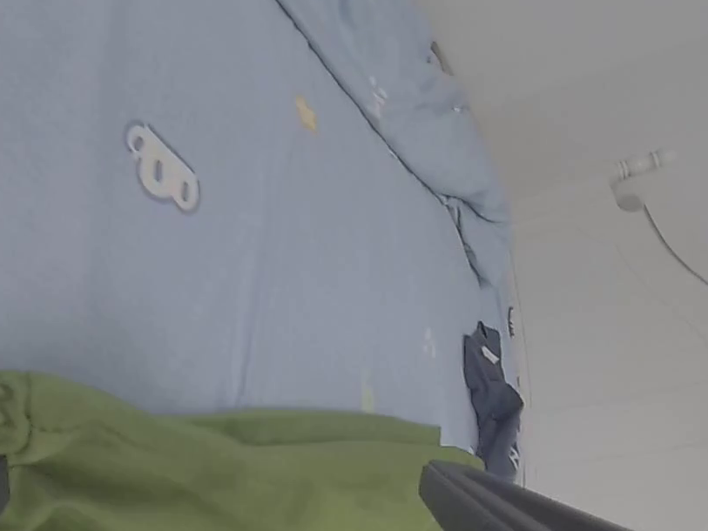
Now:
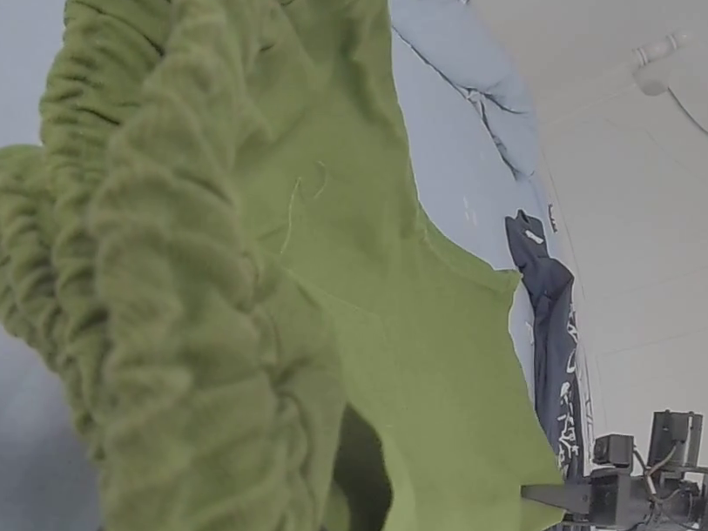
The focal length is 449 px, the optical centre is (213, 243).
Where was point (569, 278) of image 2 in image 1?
[518, 403]
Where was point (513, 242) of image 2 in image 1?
[467, 363]
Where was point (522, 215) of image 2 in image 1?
[480, 328]
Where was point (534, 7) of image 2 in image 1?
[523, 101]
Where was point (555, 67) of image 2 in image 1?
[535, 167]
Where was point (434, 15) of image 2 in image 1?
[427, 127]
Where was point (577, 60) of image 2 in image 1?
[558, 164]
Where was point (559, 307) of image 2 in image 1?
[505, 432]
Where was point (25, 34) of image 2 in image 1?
out of view
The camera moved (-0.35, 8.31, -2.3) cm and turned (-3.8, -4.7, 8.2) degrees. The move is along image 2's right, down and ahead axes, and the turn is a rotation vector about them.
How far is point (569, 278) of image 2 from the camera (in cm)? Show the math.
In image 1: (518, 403)
Lens distortion: too large to triangulate
Estimated depth: about 57.9 cm
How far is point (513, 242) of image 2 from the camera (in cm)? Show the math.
In image 1: (467, 363)
Lens distortion: too large to triangulate
Estimated depth: about 59.5 cm
